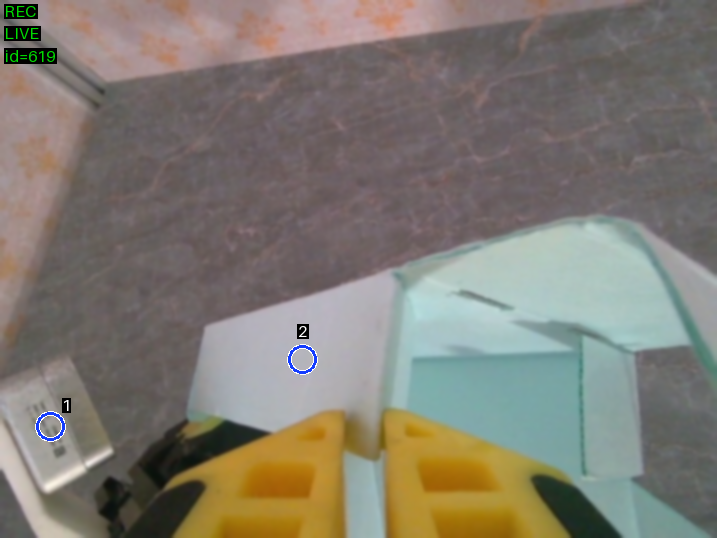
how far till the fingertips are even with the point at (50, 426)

about 0.041 meters

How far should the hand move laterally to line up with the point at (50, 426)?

left 0.107 meters

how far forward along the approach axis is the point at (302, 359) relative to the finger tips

about 0.026 meters

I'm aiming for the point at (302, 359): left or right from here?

left

